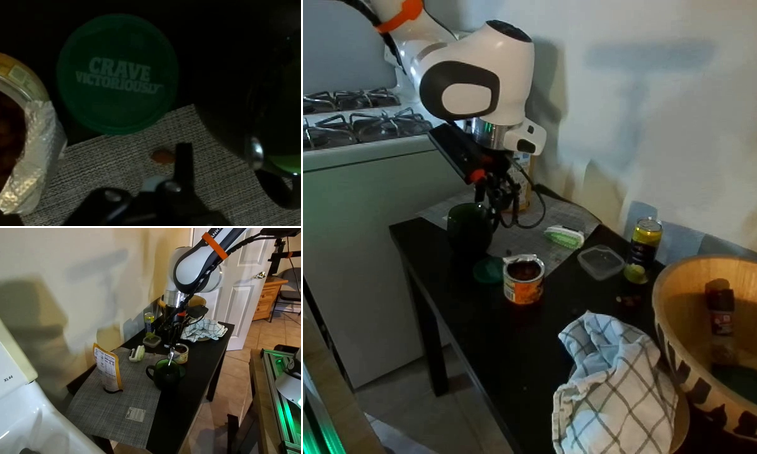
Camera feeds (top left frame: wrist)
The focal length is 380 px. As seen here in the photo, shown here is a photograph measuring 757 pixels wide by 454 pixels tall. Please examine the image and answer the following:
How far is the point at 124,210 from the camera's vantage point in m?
0.112

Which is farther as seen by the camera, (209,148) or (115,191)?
(209,148)

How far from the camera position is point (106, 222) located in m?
0.104

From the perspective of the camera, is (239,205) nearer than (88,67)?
No

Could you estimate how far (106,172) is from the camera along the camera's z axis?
30.0cm

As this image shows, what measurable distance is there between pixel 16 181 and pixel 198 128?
14.2 centimetres

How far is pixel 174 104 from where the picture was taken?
0.294 metres

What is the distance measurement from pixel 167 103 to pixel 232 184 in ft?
0.323

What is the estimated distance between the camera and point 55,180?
29.3 cm

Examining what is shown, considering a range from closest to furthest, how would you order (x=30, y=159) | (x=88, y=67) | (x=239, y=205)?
(x=30, y=159), (x=88, y=67), (x=239, y=205)

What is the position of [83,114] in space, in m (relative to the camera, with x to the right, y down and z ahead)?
(-0.047, 0.001, 0.278)

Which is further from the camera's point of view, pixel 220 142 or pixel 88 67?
pixel 88 67

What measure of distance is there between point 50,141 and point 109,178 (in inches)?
3.67

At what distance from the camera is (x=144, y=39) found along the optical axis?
0.888 feet

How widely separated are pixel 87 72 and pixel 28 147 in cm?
7.5

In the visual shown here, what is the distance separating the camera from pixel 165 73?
0.279 m

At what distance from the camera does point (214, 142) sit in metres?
0.310

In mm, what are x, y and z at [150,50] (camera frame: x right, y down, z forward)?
(0, -44, 273)

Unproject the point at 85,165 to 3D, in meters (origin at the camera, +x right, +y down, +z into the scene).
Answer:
(-0.049, 0.040, 0.295)

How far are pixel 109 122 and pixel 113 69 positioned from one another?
0.128ft

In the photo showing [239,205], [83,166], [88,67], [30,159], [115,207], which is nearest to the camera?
[115,207]

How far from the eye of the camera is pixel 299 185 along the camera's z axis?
23.4cm

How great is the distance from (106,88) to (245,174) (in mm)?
141
